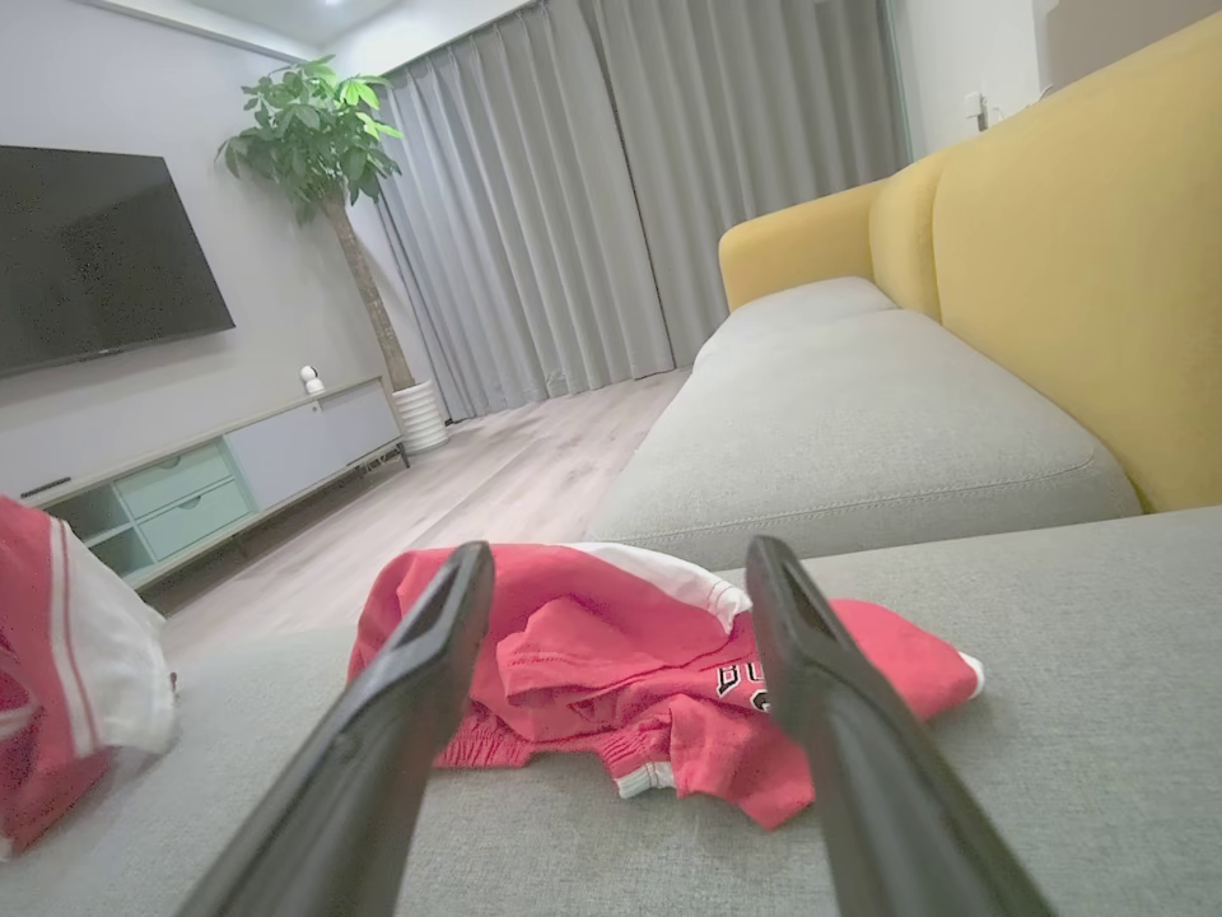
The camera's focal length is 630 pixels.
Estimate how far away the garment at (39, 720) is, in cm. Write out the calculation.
Actual size ≈ 21.1 cm
Edge pixels: (38, 837), (43, 514)
Apparent size = √((43 − 38)² + (837 − 514)²) = 323 px
Depth = focal length × actual size ÷ apparent size = 630 × 21.1 ÷ 323 = 41.2 cm
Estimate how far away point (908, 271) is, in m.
1.588
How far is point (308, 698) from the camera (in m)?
0.459
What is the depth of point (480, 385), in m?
4.305
